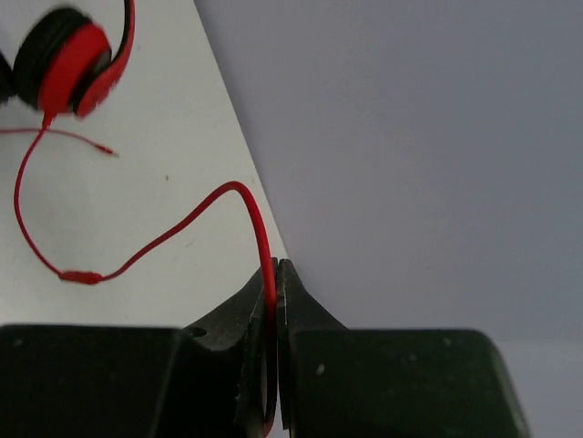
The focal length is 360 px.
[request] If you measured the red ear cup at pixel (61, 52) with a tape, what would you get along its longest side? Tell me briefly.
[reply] Approximately 8.1 centimetres.
